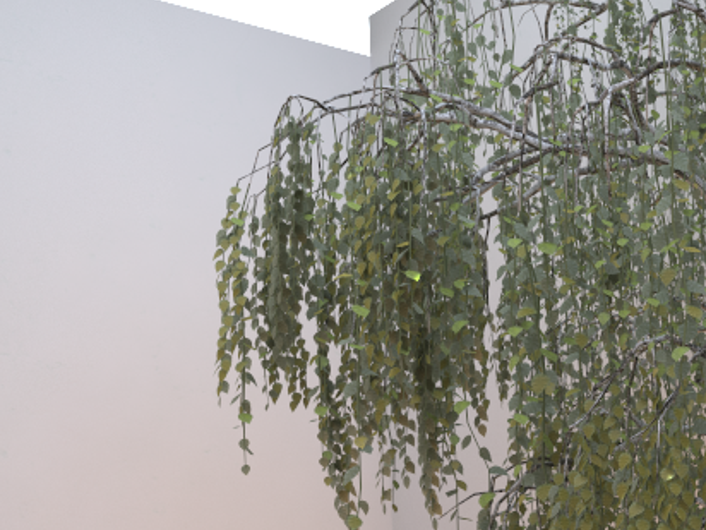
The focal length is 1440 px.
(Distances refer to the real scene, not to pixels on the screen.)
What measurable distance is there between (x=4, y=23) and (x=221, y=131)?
714 millimetres

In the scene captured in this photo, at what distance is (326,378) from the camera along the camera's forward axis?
2689 millimetres

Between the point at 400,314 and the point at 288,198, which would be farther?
the point at 288,198

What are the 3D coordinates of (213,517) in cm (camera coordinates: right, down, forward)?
(-40, 77, 458)

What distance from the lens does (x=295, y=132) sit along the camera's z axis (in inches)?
102

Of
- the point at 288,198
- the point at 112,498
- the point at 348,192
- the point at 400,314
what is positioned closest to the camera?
the point at 400,314

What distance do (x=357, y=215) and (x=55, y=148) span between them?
7.65ft

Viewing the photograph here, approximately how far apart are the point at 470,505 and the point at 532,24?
1537 mm

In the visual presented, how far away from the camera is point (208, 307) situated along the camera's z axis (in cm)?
476

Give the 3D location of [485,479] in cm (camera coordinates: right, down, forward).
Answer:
(42, 67, 454)

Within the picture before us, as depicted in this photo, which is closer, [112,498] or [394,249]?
[394,249]

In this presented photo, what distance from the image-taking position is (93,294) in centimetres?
457

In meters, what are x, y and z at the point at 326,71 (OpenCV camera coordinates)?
(-0.09, -0.67, 5.27)

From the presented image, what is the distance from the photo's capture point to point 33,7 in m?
4.71

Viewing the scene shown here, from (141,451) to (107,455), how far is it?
0.34 ft

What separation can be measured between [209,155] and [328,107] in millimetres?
2227

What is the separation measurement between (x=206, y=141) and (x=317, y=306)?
240cm

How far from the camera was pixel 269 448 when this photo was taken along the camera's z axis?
475cm

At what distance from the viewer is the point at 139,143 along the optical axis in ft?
15.7

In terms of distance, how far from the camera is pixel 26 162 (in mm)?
4564

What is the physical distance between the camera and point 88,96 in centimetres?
473

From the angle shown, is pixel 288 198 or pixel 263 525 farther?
pixel 263 525

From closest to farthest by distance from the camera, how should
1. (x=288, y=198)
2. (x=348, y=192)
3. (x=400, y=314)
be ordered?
(x=400, y=314) < (x=288, y=198) < (x=348, y=192)
